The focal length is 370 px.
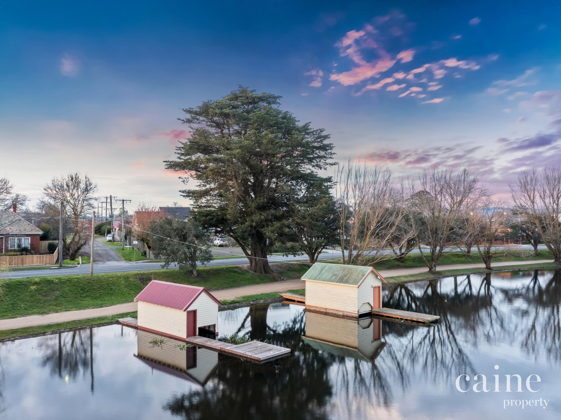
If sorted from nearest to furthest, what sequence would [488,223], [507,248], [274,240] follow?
1. [274,240]
2. [488,223]
3. [507,248]

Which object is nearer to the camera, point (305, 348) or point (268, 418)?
point (268, 418)

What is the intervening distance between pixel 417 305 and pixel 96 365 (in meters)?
21.7

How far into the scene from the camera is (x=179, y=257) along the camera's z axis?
1185 inches

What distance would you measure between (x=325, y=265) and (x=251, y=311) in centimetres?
629

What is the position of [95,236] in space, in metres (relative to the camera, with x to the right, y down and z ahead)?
(-35.49, 5.14, 71.19)

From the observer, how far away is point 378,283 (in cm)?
2603

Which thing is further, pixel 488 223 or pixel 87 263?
pixel 488 223

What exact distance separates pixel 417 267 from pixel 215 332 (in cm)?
3472

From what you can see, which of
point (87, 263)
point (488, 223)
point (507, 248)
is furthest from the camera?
point (507, 248)

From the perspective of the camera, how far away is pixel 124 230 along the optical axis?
5344 centimetres

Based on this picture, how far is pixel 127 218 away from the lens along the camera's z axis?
260ft

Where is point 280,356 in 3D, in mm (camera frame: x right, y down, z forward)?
(20, 6674, 16859)

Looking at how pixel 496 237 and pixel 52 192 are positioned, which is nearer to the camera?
pixel 52 192

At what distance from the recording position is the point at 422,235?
46.2m

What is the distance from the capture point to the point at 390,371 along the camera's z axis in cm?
1540

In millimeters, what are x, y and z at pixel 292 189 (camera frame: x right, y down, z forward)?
(1130, -1947, 34500)

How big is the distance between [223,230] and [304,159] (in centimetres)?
1061

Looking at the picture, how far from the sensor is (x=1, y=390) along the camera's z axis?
42.8ft

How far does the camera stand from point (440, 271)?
43.8 meters

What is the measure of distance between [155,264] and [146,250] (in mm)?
8024

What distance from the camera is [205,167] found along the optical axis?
3488 centimetres

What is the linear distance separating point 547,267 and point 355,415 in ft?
161
